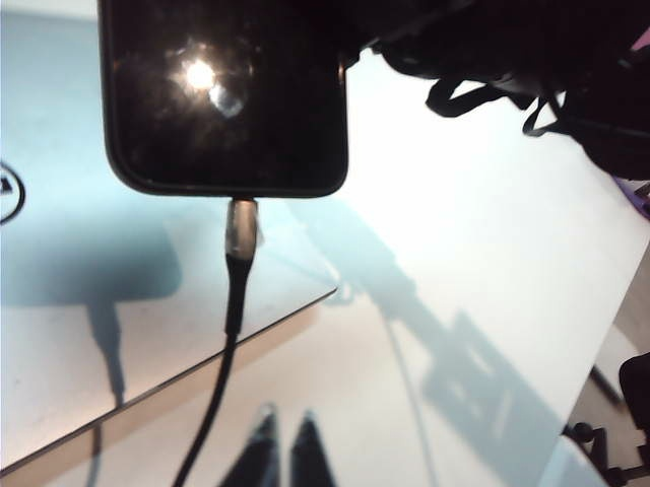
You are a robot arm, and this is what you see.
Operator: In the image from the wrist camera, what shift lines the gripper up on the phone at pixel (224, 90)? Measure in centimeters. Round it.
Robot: 2 centimeters to the left and 5 centimeters up.
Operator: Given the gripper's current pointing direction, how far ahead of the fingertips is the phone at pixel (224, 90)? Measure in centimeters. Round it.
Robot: Approx. 8 centimeters.
